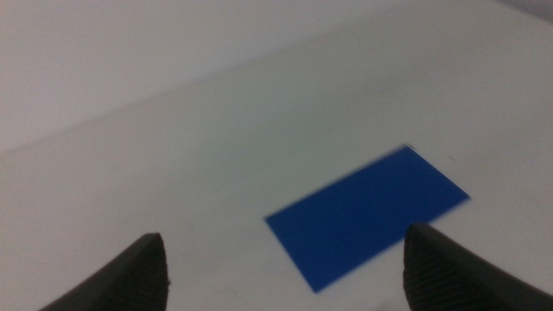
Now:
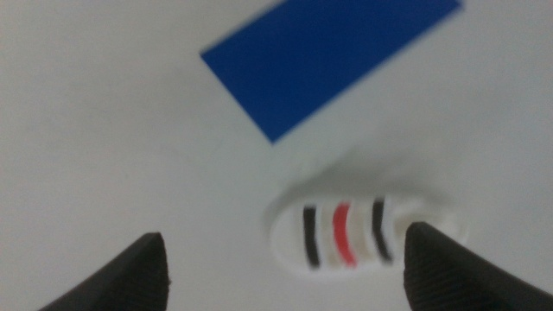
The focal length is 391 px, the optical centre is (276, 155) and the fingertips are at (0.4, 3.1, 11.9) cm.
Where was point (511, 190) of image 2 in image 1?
out of view
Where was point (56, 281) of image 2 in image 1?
out of view
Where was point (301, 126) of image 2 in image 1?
[340, 281]
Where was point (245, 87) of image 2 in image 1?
[297, 245]
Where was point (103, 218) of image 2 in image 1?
out of view
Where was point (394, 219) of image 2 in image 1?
out of view
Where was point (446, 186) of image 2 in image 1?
out of view
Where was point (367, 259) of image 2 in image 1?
out of view
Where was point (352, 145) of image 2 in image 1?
[383, 300]
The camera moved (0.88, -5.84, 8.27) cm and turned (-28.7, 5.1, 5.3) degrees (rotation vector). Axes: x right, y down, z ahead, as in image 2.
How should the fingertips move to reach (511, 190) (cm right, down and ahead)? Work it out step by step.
Same point in image 1: out of view, so can't triangulate
Estimated depth ≈ 29.1 cm
Right of the camera = (x - centre x) · depth / focal length = (511 - 276) · 29.1 / 391 = 17.5 cm
Down from the camera = (y - centre y) · depth / focal length = (190 - 155) · 29.1 / 391 = 2.6 cm
Offset = (right, down, depth) - fingertips = (17.5, 2.6, 29.1) - (0.4, 3.1, 11.9) = (17.1, -0.5, 17.2) cm
Between the fingers? no
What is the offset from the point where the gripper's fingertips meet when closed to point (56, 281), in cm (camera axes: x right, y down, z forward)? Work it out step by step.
Same point in image 1: out of view, so can't triangulate
Estimated depth ≈ 28.9 cm
Right of the camera ≈ -16.1 cm
Down from the camera ≈ 9.2 cm
Offset = (right, down, depth) - fingertips = (-16.1, 9.2, 28.9) - (0.4, 3.1, 11.9) = (-16.5, 6.1, 17.0) cm
Between the fingers? no
